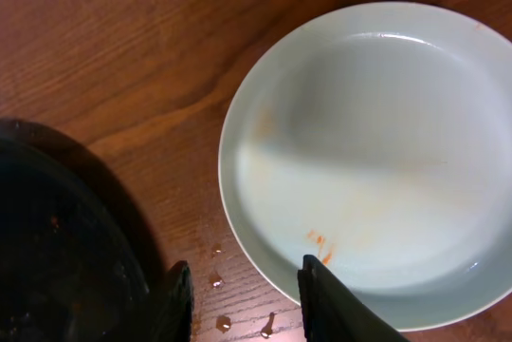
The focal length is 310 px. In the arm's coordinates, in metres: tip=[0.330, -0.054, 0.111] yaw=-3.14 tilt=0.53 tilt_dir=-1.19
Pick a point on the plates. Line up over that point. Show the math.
Plates: at (383, 142)
Where the gripper would land: (274, 233)
Error right in the image ≈ 0.069 m
Error up in the image ≈ 0.060 m
Image right, in the arm's axes = (cos(yaw), sin(yaw)) = (cos(-3.14), sin(-3.14)) = (-1.000, -0.002)
Image up, in the arm's axes = (-sin(yaw), cos(yaw)) = (0.002, -1.000)
Move = error right * image right + error up * image up = 0.069 * (-1.000, -0.002) + 0.060 * (0.002, -1.000) = (-0.069, -0.060) m
Target = tip + move = (0.330, -0.054) + (-0.069, -0.060) = (0.261, -0.114) m
Length of the move = sqrt((-0.069)^2 + (-0.060)^2) = 0.091 m
Lined up before the move (within 0.02 m)? 0.091 >= 0.02, so no
